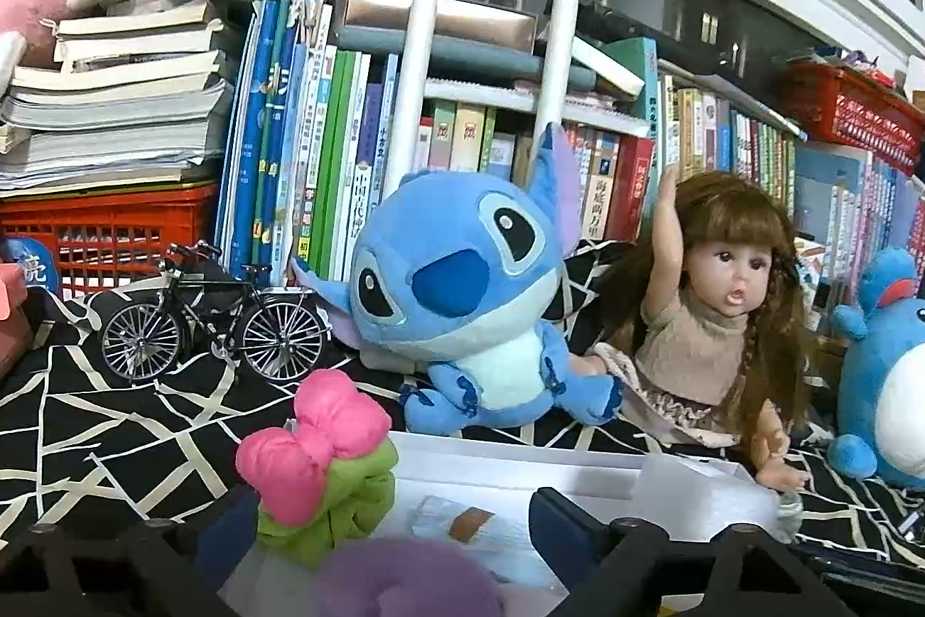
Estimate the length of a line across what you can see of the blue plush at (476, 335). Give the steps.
Actual size ≈ 18.7 cm
Opposite edges: (420, 173), (508, 427)
Size in pixels = √((508 − 420)² + (427 − 173)²) = 269 px
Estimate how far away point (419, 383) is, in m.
0.43
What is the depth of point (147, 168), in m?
0.34
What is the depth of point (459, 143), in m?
0.42
